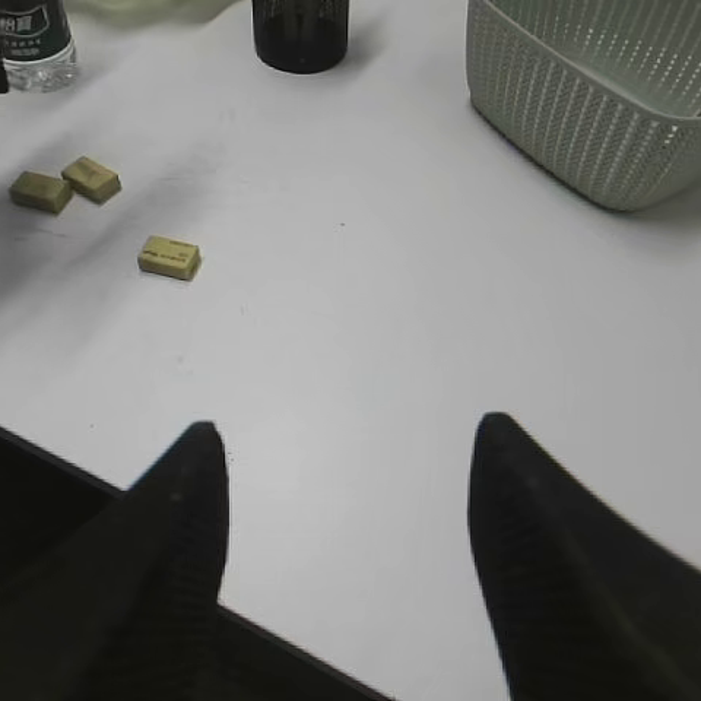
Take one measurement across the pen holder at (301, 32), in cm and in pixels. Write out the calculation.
True size ≈ 7.7 cm
Edges: (253, 37), (348, 37)
Size in pixels = 348 - 253 = 95 px
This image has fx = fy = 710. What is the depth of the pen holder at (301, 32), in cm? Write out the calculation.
Distance from the camera = focal length * true size / size in pixels = 710 * 7.7 / 95 = 57.5 cm
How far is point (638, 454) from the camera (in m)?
0.38
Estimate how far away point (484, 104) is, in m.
0.55
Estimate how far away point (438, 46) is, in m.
0.62
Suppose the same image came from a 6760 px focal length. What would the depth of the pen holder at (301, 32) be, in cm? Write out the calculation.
Distance from the camera = focal length * true size / size in pixels = 6760 * 7.7 / 95 = 547.9 cm
